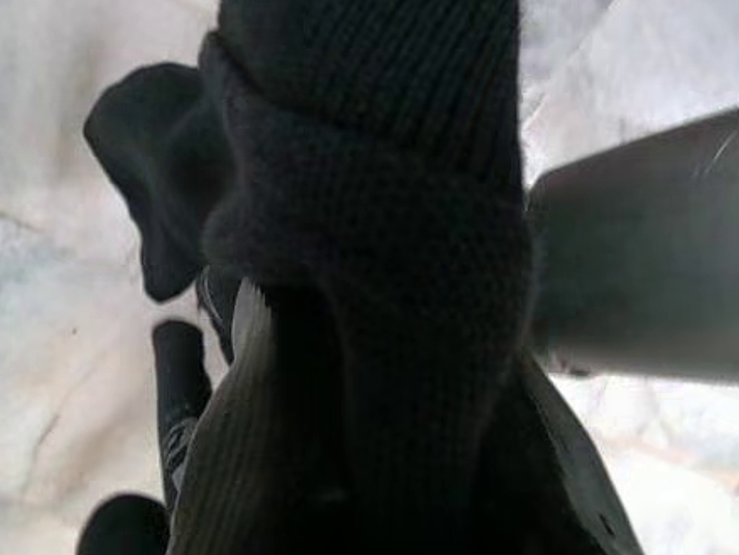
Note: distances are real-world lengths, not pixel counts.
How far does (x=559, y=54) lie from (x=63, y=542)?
78.5cm

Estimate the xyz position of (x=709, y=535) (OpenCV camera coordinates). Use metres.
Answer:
(0.404, 0.308, 0.868)

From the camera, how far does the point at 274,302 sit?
0.068 metres

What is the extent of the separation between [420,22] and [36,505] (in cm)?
77.2

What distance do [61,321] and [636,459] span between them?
26.77 inches

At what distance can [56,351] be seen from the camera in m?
0.696

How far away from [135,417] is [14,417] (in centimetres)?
12.5

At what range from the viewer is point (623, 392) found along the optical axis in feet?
2.777

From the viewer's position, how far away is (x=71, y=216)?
0.699 m

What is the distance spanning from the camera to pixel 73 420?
69.9 centimetres

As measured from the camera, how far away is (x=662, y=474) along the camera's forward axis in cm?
85.6

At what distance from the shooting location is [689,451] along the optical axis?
2.830 ft

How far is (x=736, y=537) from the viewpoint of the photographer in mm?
875

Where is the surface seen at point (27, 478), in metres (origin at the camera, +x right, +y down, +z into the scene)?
(-0.357, 0.210, 0.691)

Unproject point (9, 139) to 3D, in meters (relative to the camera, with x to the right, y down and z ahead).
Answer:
(-0.385, -0.147, 0.688)

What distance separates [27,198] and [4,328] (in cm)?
13.9

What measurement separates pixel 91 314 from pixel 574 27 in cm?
65.7

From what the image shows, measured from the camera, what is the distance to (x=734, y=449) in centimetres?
87.3
